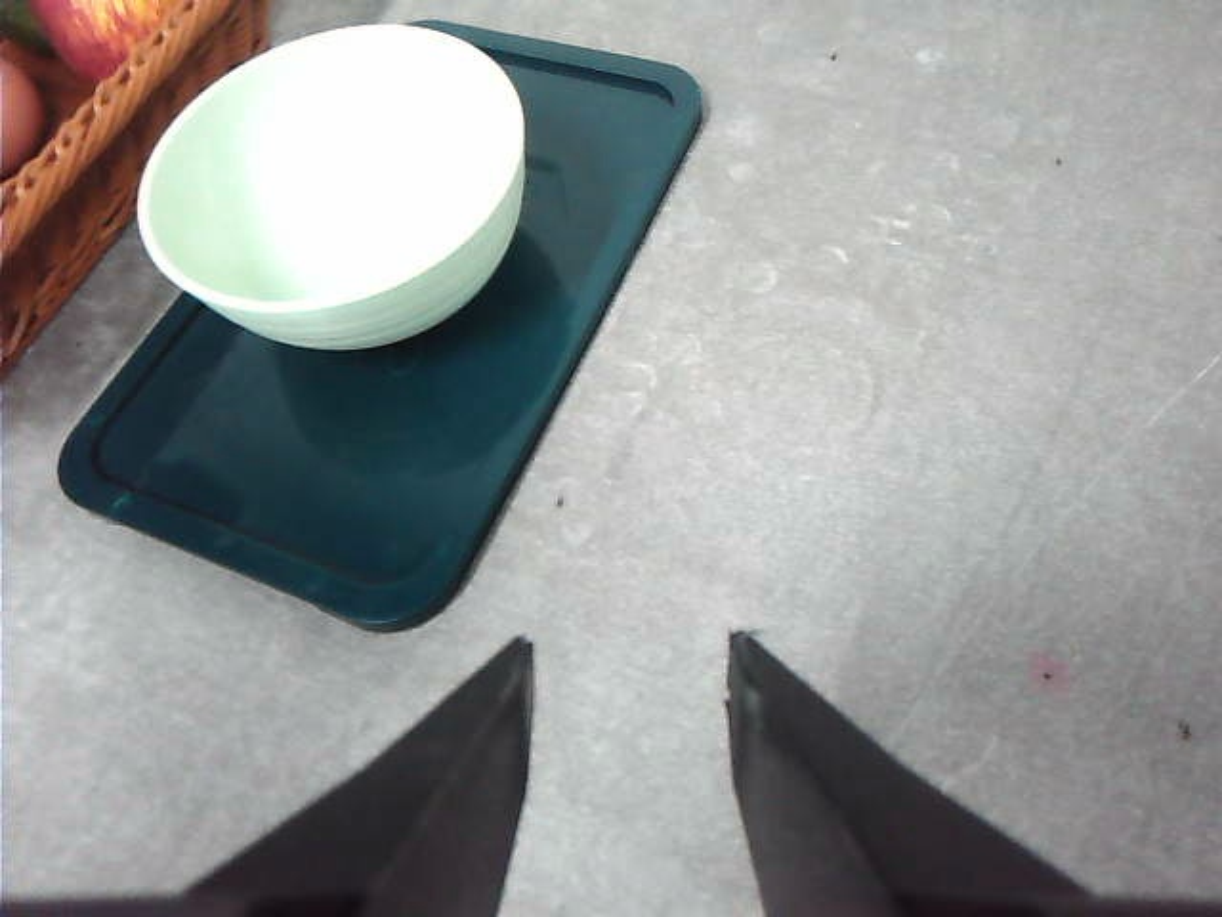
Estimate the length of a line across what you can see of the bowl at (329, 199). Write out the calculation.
Actual size ≈ 12.9 cm
Edges: (140, 187), (522, 187)
Apparent size = 522 − 140 = 382 px
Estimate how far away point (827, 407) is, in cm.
30.0
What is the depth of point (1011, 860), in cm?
7.1
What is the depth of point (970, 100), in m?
0.361
